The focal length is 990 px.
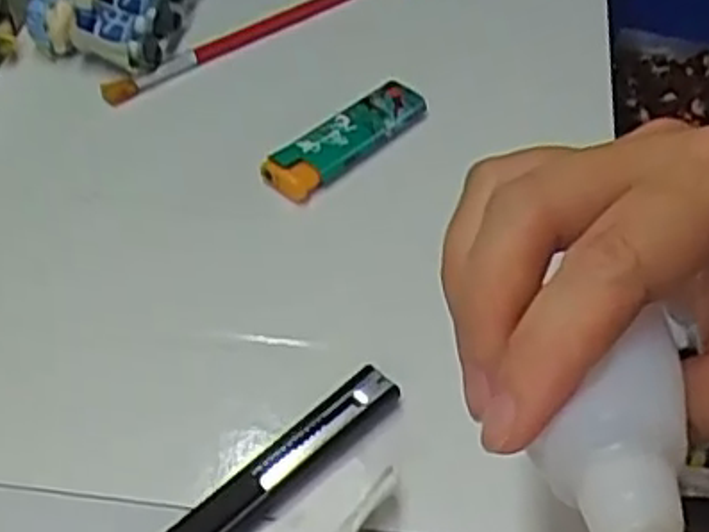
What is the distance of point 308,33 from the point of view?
1.588 ft

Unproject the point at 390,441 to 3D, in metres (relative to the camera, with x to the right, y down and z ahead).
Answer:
(0.011, 0.056, 0.317)

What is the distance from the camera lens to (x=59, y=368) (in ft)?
1.15

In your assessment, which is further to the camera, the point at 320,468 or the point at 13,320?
the point at 13,320

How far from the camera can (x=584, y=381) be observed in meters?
0.18

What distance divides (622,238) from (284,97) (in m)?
0.35

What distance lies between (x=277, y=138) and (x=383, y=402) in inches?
9.63

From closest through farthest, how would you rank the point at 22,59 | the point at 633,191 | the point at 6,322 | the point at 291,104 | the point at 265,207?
the point at 633,191, the point at 6,322, the point at 265,207, the point at 22,59, the point at 291,104

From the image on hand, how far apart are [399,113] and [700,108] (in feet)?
2.49

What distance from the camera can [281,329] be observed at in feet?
1.17

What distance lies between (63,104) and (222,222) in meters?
0.10

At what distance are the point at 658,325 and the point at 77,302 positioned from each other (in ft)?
0.75

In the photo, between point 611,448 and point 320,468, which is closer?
point 611,448

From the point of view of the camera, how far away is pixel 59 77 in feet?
1.46

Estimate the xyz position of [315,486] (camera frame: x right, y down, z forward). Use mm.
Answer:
(-12, 68, 304)

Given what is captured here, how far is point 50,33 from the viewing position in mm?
440

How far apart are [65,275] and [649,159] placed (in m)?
0.23

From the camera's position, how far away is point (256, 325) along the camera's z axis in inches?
14.10

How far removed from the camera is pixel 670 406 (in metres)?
0.17

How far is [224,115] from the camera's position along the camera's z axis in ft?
1.60

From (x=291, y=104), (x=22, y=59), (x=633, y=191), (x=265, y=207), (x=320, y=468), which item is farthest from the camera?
(x=291, y=104)

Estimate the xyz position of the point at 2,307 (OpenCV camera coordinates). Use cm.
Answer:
(-12.2, 1.5, 34.9)
